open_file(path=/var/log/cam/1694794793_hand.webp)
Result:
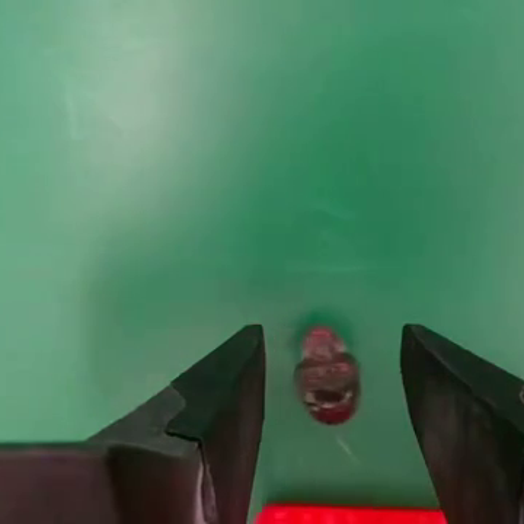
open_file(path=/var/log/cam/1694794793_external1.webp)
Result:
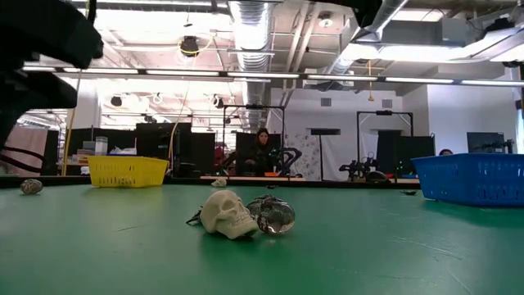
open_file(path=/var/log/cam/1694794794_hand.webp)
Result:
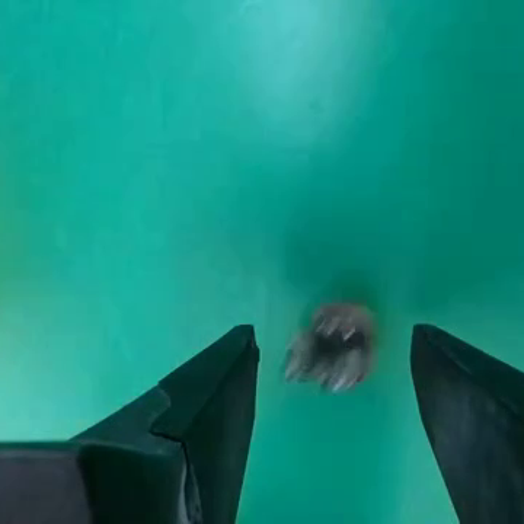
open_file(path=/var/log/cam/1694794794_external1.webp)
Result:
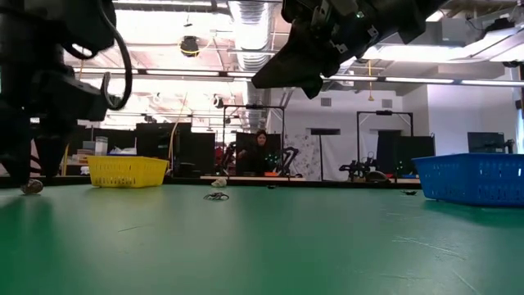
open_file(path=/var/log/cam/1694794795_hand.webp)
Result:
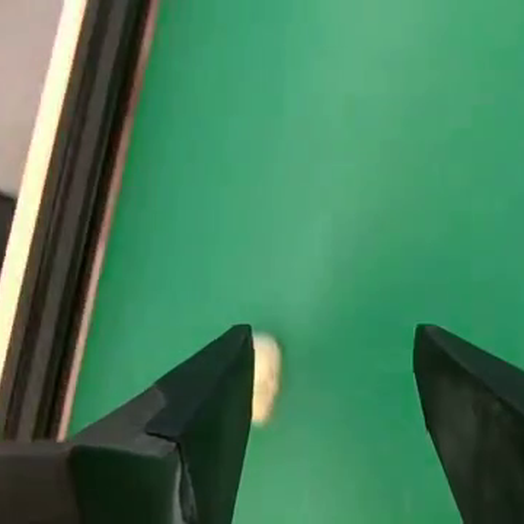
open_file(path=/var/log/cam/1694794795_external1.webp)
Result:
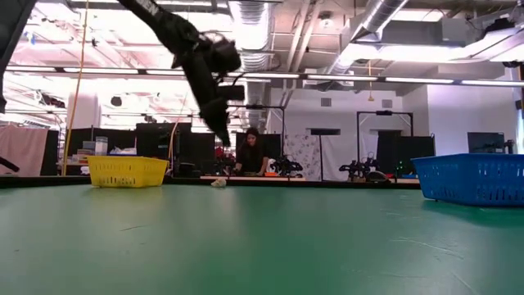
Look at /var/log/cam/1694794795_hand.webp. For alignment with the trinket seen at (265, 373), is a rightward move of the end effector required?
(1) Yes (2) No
2

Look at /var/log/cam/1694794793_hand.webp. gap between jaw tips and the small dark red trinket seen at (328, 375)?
8 mm

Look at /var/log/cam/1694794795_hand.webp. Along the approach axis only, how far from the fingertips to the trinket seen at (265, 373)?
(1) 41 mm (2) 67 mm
2

